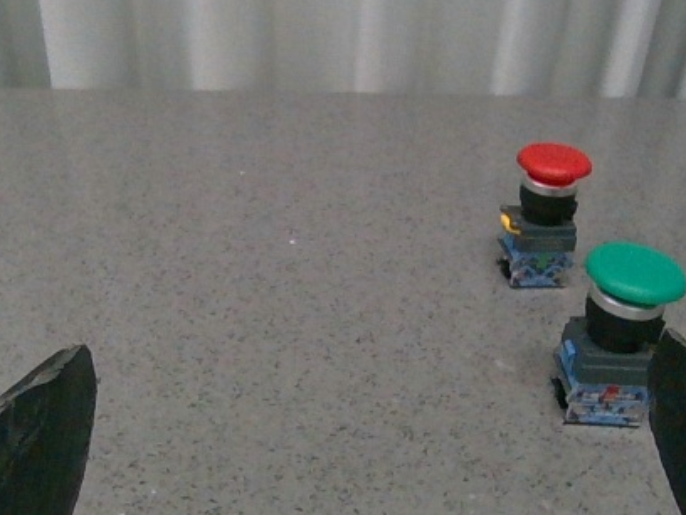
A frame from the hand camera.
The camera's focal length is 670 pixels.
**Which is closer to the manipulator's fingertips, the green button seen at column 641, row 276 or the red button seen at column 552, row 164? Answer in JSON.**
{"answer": "green button"}

